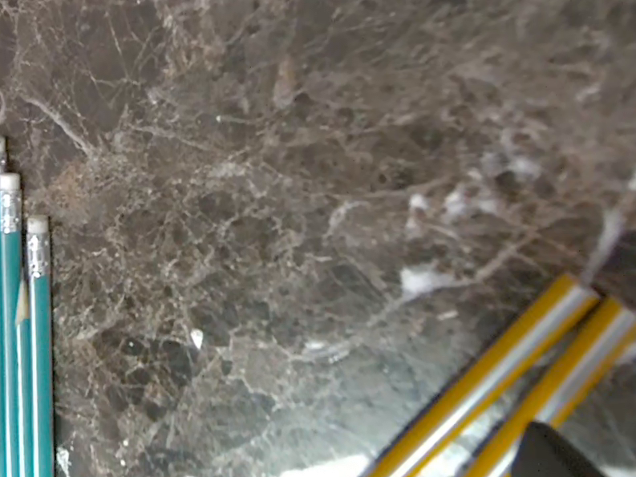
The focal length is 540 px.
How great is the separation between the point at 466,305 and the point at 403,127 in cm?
4.1

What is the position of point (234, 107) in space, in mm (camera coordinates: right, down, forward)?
(-24, -34, 147)

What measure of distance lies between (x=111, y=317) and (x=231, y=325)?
4.6 centimetres

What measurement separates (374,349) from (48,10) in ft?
0.469

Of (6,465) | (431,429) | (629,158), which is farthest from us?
(6,465)

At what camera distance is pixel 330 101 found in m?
0.138

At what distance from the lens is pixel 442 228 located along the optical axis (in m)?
0.136

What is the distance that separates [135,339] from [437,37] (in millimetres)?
122

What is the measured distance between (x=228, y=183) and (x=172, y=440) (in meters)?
0.080

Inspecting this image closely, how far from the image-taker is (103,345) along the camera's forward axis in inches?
7.03

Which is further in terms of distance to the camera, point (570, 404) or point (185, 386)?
point (185, 386)

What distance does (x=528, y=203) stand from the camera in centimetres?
12.9

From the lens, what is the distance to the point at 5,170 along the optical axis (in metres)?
0.180

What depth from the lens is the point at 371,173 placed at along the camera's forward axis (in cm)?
13.8

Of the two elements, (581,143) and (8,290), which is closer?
(581,143)

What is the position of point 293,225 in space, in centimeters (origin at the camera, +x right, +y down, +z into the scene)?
(-0.8, -0.4, 14.8)

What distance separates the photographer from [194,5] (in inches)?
5.71

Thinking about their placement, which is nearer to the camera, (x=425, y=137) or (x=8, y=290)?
(x=425, y=137)

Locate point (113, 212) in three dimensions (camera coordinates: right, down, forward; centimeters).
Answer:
(-6.7, -0.8, 16.8)

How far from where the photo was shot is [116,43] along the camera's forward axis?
15.6cm

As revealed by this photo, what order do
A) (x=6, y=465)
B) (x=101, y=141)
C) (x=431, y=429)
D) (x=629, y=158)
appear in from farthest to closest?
(x=6, y=465) > (x=101, y=141) > (x=431, y=429) > (x=629, y=158)

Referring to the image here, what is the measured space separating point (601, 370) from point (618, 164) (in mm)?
39

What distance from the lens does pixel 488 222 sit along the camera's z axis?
132 mm
